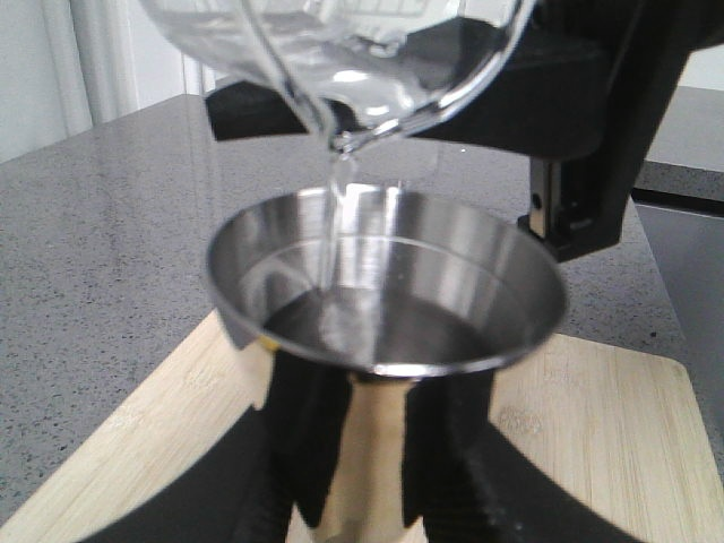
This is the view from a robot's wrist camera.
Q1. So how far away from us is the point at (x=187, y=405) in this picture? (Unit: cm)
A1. 27.4 centimeters

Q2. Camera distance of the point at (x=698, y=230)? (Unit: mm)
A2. 733 millimeters

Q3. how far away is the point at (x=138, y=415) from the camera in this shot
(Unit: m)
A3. 0.265 meters

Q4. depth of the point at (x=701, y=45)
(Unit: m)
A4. 0.103 meters

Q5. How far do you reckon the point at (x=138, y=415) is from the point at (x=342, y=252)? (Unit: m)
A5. 0.213 meters

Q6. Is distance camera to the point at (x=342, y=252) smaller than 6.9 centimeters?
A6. no

